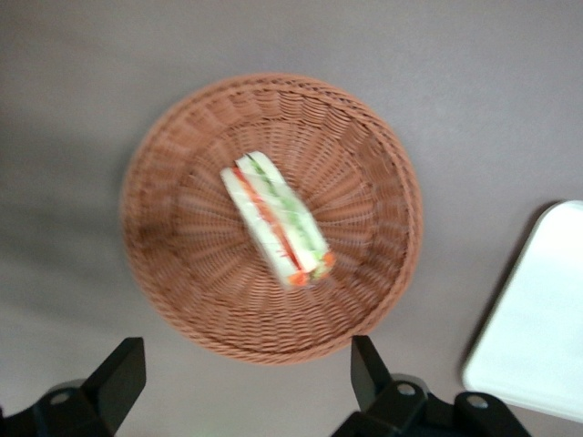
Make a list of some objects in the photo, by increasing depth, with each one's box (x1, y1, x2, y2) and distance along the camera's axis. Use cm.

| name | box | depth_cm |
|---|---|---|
| sandwich | [220, 151, 334, 289] | 28.2 |
| brown wicker basket | [121, 74, 422, 364] | 39.2 |
| white rectangular tray | [463, 201, 583, 422] | 44.8 |

